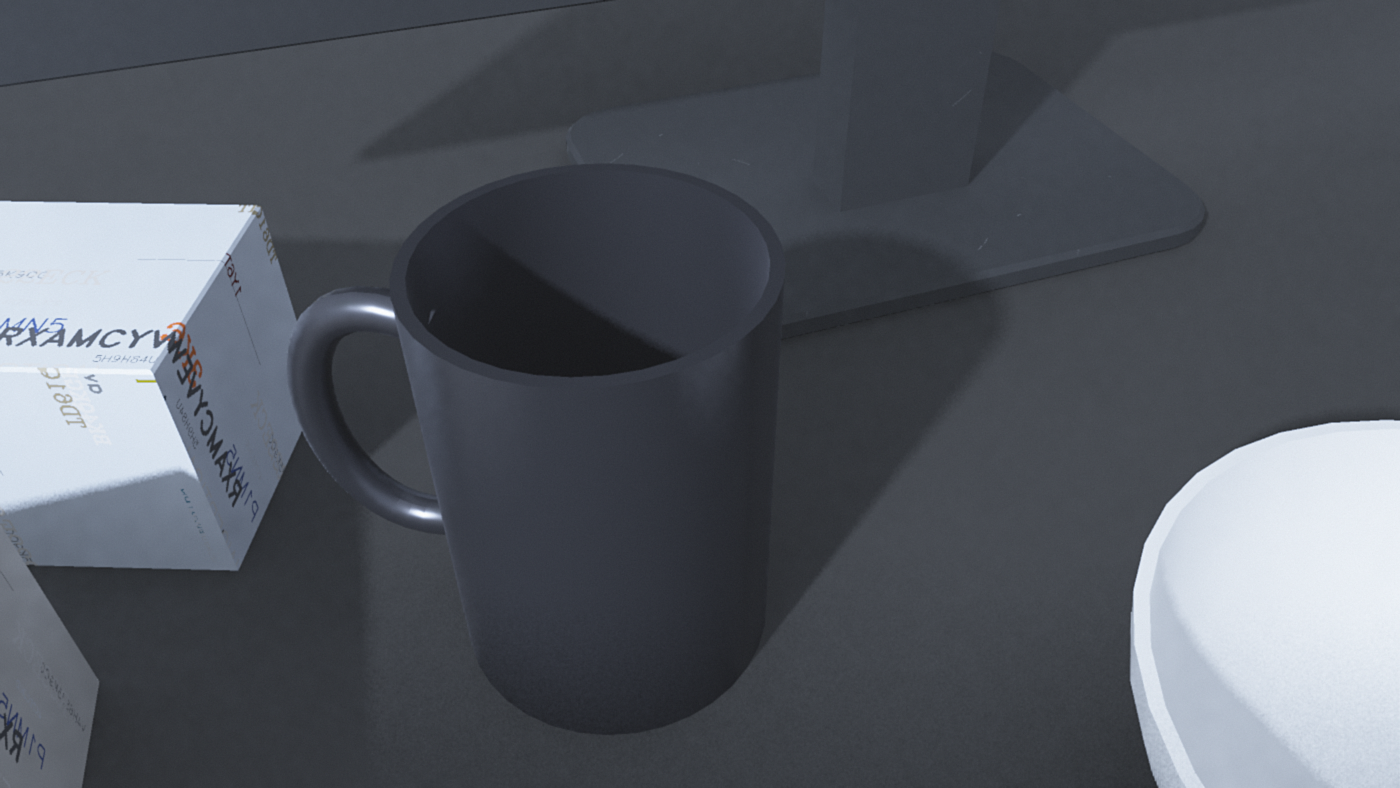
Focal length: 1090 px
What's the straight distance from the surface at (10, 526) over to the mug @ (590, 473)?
7.2 inches
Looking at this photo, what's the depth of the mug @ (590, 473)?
7.9 inches
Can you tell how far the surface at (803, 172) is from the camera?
17.1 inches
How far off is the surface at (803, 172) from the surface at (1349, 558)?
9.6 inches
